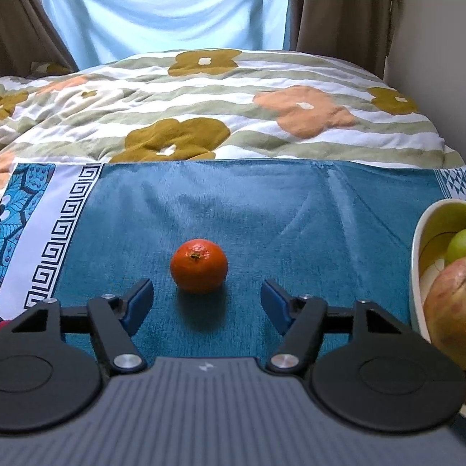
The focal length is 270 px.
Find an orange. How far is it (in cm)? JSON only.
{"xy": [198, 266], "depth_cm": 15.9}
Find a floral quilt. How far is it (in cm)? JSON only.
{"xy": [196, 104], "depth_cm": 68.5}
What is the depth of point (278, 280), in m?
0.18
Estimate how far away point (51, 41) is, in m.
1.03
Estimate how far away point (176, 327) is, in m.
0.16
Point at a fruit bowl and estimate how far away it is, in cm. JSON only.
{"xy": [431, 257], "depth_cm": 16.2}
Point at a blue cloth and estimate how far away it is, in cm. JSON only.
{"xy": [98, 31], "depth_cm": 109.8}
